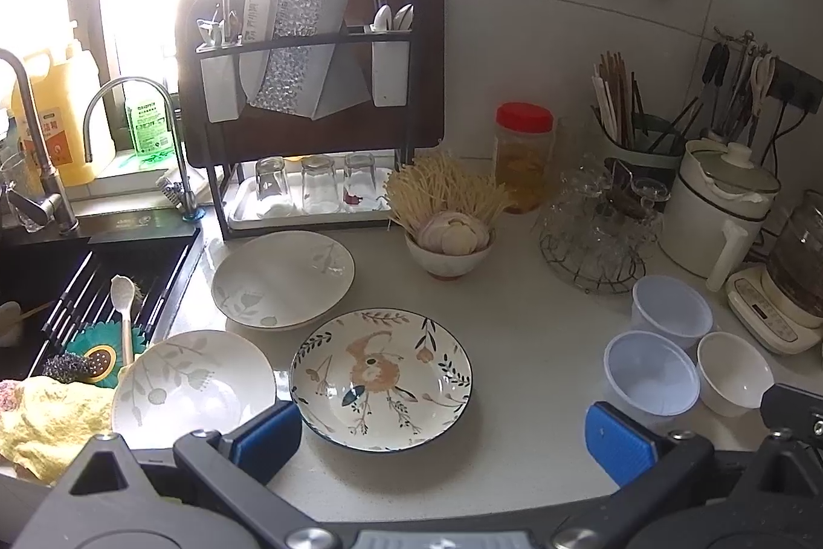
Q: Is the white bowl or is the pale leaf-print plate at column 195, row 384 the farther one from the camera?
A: The white bowl.
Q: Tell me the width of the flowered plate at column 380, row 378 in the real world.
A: 18.6cm.
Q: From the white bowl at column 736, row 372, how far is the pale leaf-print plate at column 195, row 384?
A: 66.7cm.
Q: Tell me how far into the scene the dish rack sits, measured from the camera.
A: 46.1cm.
